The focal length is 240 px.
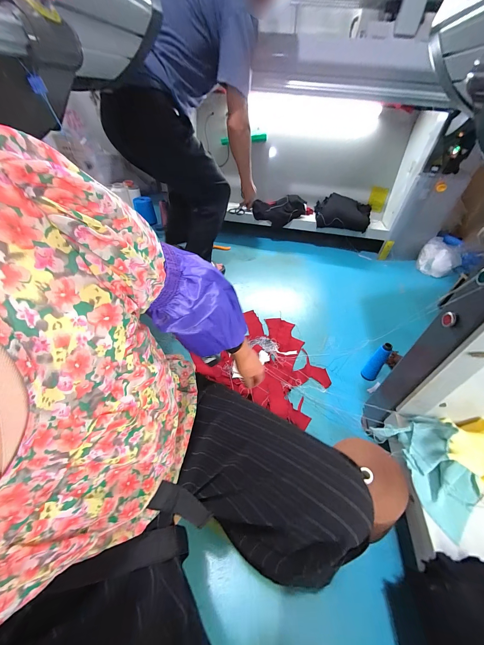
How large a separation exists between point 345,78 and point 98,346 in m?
1.451

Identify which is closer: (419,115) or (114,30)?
(114,30)

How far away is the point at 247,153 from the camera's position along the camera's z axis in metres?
0.994

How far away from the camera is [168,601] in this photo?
0.891ft

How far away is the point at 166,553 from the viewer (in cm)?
30.2

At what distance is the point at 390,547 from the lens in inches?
23.66

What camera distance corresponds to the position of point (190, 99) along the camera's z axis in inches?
33.64

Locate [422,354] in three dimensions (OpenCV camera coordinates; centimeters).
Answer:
(43.0, 7.6, 57.8)

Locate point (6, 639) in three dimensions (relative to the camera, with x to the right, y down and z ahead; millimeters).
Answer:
(-224, 302, 232)

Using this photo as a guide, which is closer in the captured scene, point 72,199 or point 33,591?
point 72,199

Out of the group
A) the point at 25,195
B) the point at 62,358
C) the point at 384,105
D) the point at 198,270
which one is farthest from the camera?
the point at 384,105

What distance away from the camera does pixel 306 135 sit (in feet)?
5.254

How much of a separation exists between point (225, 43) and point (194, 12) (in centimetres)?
10.4

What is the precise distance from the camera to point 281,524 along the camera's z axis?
31.0cm

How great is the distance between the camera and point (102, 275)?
162 millimetres

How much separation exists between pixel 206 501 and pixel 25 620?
20.5 centimetres

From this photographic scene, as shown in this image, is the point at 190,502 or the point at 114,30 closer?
the point at 190,502

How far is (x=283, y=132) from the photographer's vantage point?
1.587 metres

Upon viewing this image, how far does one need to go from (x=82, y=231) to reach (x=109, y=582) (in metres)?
0.356

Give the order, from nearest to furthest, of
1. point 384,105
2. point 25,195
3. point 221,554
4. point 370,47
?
point 25,195
point 221,554
point 370,47
point 384,105

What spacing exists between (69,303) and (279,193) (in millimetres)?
1819

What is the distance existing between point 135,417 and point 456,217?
2726 mm

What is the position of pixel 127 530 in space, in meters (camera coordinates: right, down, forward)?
(-0.131, 0.238, 0.278)
